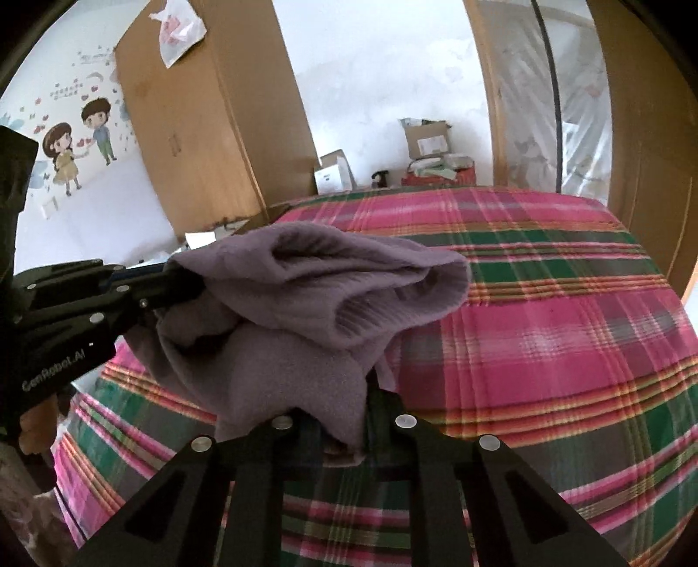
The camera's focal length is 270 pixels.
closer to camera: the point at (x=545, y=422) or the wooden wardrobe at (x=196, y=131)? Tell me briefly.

The nearer one is the point at (x=545, y=422).

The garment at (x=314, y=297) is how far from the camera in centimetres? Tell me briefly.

Looks like 9.7 centimeters.

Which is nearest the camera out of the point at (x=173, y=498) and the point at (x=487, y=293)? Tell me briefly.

The point at (x=173, y=498) is in front.

